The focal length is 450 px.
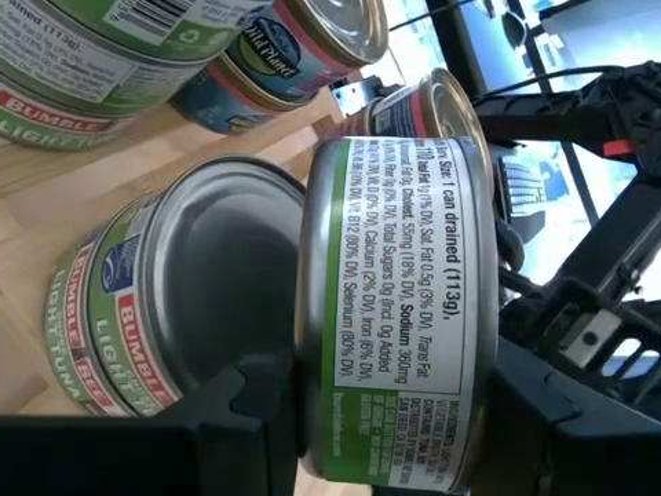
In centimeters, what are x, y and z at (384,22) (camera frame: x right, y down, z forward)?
(2.6, -10.7, 21.2)

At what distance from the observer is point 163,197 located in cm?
11.2

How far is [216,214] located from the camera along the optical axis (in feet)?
0.397

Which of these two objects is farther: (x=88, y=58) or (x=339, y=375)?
(x=88, y=58)

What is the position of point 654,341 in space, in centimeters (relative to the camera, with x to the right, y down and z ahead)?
(15.0, 4.3, 20.7)

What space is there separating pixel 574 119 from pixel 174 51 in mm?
419

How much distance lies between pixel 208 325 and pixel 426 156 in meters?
0.067

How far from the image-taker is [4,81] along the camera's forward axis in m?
0.120

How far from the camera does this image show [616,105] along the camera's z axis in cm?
38.8

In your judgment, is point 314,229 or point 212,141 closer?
point 314,229

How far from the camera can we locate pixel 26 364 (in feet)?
0.878

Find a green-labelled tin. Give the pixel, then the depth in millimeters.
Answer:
(393, 303), 74 millimeters

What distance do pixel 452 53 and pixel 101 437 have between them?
0.988 m

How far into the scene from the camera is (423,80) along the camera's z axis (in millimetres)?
257

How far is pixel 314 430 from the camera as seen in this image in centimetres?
7.9

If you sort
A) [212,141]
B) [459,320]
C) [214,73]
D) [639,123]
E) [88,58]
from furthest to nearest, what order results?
[639,123], [212,141], [214,73], [88,58], [459,320]

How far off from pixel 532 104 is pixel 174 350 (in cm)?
48.3

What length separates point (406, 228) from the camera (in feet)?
0.256
